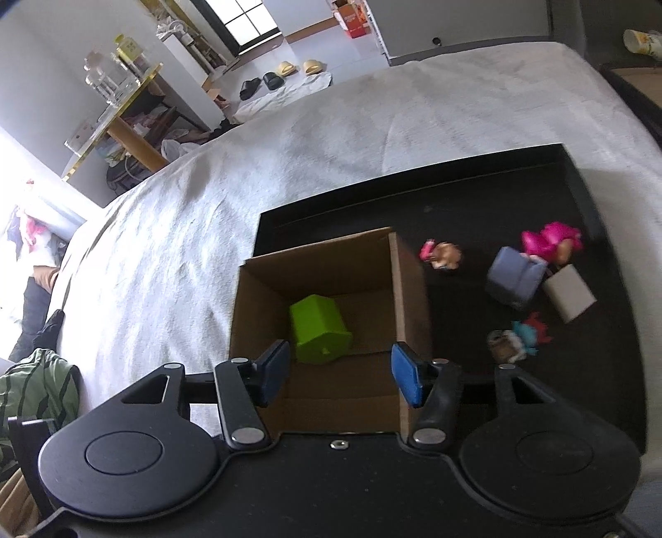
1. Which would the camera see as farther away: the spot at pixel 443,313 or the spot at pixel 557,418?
The spot at pixel 443,313
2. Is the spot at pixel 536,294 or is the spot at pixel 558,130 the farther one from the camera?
The spot at pixel 558,130
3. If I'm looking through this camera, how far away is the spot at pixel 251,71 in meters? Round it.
2.10 m
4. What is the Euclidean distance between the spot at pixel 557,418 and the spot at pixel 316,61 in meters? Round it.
2.05 m
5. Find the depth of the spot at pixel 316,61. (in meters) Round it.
1.58 m
